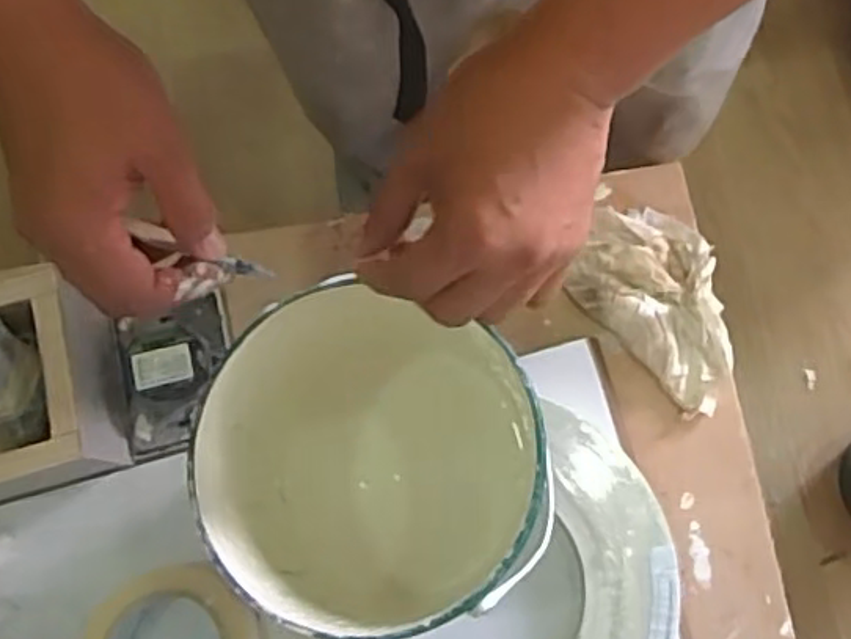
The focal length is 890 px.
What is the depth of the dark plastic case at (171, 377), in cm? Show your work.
Edge pixels: (176, 308), (175, 453)
Actual span ≈ 10.9 cm
Apparent span = √((176 - 175)² + (453 - 308)²) = 145 px
Distance = focal length · actual span / apparent span = 890 · 10.9 / 145 = 66.9 cm
